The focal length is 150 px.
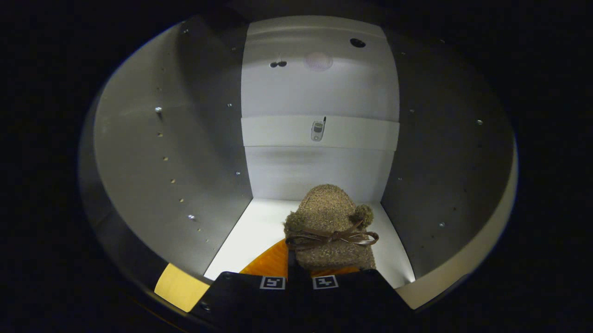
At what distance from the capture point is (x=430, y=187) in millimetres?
160

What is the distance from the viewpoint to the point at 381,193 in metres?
0.33

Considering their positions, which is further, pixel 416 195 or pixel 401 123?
pixel 401 123

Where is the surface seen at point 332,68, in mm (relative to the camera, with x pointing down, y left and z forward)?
(-227, -61, 217)

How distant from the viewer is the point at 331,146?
28.9cm

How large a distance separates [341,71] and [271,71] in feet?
0.44

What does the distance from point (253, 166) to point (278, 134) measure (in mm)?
100

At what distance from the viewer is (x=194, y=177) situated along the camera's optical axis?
17.6 cm

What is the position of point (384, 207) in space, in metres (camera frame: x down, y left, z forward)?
(0.095, -0.198, 0.309)

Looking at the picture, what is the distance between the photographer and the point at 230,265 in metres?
0.17

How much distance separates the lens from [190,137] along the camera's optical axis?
162 mm

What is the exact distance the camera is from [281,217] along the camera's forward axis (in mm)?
299

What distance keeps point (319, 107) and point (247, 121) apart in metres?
0.15

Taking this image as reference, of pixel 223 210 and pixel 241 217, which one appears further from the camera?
pixel 241 217

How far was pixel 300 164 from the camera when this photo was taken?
0.31 meters

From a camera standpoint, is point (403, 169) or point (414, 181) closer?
point (414, 181)

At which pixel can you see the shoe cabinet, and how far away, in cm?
[259,226], 26.9 cm

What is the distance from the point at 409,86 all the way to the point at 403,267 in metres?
0.36
